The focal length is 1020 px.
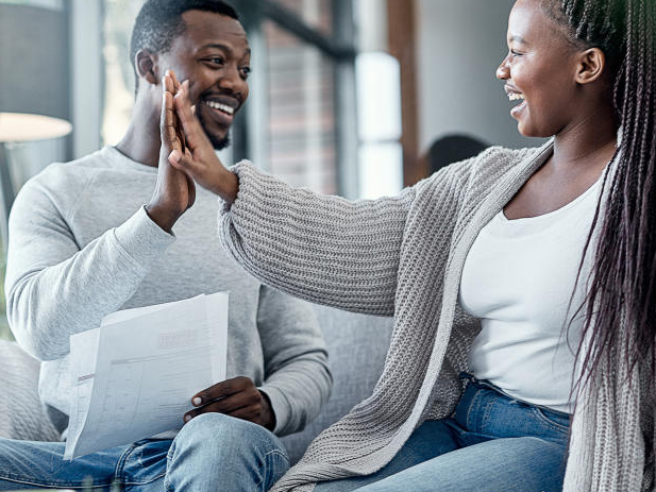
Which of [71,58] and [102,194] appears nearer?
[102,194]

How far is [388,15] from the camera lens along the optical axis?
629 centimetres

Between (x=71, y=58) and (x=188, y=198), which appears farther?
(x=71, y=58)

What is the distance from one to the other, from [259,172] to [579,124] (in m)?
0.49

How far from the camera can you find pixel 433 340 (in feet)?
5.26

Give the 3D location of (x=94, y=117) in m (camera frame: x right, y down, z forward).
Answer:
(-0.80, -0.44, 3.53)

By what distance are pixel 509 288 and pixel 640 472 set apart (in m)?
0.31

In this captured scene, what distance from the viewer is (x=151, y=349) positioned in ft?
4.65

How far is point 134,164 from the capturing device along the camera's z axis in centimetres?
185

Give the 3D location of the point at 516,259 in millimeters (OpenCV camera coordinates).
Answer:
(272, 20, 1469)

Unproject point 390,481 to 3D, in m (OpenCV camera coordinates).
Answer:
(0.08, 0.31, 1.33)

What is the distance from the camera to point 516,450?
1.37 m

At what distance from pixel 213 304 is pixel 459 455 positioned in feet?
1.33

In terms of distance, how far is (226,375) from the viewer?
1.71 m

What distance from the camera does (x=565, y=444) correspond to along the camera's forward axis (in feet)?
4.57

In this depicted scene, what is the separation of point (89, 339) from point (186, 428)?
0.19 metres

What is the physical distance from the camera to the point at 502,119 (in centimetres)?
615

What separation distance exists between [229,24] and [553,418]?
0.94 meters

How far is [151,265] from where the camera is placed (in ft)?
5.49

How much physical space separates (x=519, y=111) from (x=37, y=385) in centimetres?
101

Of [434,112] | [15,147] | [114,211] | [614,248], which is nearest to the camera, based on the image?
[614,248]

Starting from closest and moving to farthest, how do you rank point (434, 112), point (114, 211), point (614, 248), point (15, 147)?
1. point (614, 248)
2. point (114, 211)
3. point (15, 147)
4. point (434, 112)

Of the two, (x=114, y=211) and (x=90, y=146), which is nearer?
(x=114, y=211)
